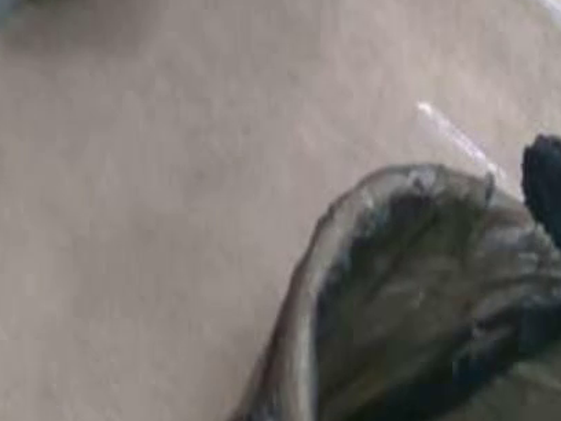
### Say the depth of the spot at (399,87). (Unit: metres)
0.921 metres

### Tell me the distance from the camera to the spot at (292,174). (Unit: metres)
0.750 metres

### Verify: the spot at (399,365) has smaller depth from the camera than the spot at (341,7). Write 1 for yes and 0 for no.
1

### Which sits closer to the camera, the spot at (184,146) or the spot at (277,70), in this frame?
the spot at (184,146)

